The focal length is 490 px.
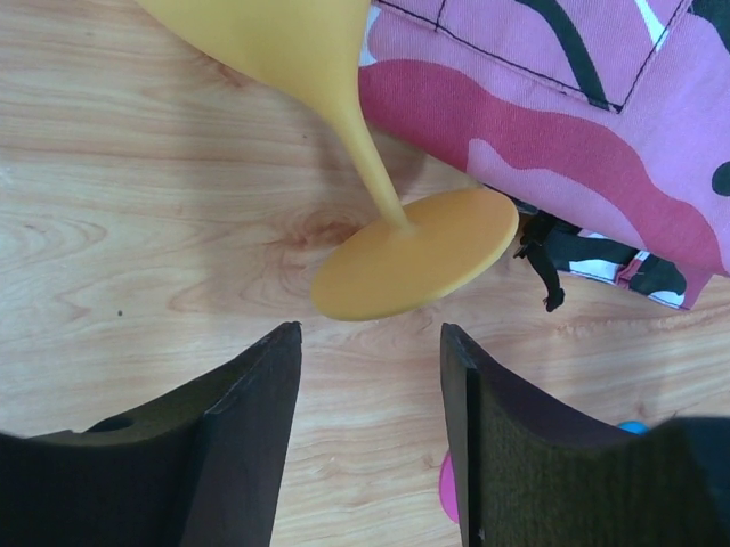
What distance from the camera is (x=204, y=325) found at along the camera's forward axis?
0.18 meters

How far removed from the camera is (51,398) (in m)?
0.17

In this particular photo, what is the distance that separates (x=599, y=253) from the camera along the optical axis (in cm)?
23.7

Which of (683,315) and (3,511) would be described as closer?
(3,511)

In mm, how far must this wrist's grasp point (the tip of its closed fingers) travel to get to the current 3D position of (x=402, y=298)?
18

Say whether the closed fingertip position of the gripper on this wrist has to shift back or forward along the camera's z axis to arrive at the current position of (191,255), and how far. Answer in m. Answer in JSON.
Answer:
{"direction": "forward", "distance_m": 0.026}

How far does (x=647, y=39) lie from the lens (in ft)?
0.50

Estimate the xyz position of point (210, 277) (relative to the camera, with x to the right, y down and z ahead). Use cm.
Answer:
(-5.5, 0.1, 18.0)

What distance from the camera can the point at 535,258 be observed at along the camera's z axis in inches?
8.44

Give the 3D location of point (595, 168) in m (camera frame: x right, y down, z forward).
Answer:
(0.085, -0.039, 0.176)

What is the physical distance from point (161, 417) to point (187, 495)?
0.02 meters

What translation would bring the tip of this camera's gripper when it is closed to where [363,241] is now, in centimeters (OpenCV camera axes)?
(-0.2, -3.1, 3.2)

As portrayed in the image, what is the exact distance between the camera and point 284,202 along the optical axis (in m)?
0.18

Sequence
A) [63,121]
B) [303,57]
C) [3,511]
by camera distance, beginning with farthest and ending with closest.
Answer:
1. [63,121]
2. [303,57]
3. [3,511]

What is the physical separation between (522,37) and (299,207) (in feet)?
0.32

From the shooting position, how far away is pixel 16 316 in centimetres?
15.8

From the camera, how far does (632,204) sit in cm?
18.6

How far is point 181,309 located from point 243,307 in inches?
0.85

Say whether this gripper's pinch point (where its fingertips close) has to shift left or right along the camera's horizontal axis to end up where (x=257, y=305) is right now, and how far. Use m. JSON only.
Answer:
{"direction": "left", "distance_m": 0.042}

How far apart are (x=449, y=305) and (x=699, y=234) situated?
0.358 feet

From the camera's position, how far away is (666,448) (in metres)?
0.03

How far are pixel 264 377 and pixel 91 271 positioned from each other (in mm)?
93

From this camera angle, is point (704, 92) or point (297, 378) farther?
point (704, 92)

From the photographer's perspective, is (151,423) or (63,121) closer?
(151,423)

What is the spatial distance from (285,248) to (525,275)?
12.3 centimetres

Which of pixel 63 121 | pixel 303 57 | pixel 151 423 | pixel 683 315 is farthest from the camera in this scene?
pixel 683 315

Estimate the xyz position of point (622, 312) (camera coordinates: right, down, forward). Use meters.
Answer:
(0.151, 0.023, 0.280)
